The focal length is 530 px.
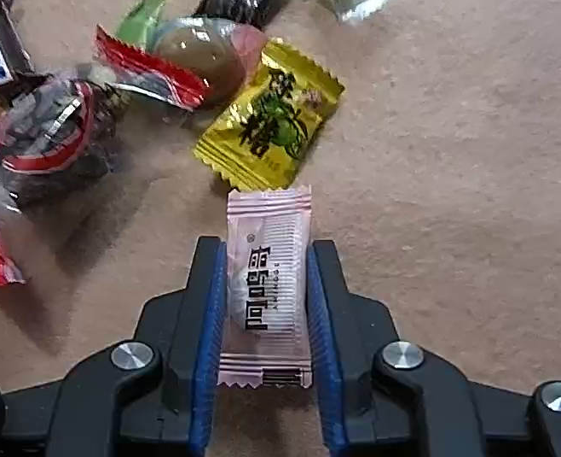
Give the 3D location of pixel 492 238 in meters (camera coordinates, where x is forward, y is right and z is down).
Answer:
(0.139, 0.059, 0.005)

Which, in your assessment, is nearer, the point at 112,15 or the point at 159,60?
the point at 159,60

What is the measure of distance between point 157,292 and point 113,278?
14 mm

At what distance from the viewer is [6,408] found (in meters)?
0.07

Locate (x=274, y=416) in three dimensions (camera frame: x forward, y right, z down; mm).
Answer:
(128, -1, 48)

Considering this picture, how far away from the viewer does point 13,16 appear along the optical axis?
18.6 cm

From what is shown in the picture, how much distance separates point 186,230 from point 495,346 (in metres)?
0.09

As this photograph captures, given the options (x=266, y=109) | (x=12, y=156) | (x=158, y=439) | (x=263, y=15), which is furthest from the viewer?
(x=263, y=15)

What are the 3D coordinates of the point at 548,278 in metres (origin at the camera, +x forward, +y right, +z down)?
(0.133, 0.074, 0.017)

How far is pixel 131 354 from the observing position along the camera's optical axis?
0.08 meters

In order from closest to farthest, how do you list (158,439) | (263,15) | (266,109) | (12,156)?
(158,439) → (12,156) → (266,109) → (263,15)

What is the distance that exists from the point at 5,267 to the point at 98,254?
0.03 metres

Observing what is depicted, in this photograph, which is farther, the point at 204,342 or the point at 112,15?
the point at 112,15

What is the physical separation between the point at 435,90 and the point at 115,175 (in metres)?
0.10

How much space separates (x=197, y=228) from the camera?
0.15 meters

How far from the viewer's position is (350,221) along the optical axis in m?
0.14

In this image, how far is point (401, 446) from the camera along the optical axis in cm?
7.0

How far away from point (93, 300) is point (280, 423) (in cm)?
6.1

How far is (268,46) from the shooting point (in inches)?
6.01

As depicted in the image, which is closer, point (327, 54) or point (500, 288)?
point (500, 288)

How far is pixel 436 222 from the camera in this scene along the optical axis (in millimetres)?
142

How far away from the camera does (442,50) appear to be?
163 mm

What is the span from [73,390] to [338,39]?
0.459 ft
